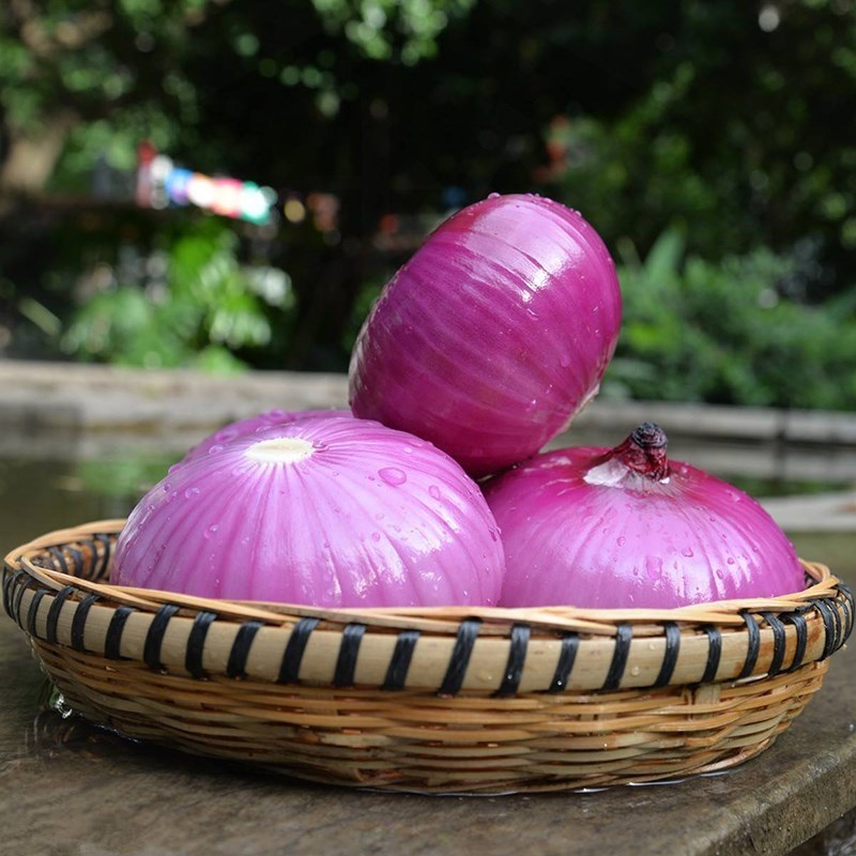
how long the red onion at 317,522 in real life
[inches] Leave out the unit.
3.4
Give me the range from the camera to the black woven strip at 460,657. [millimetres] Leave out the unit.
416
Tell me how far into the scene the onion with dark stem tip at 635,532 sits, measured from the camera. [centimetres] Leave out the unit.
46.6
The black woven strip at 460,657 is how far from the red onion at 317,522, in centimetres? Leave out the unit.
4.9
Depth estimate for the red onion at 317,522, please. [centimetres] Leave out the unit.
43.9
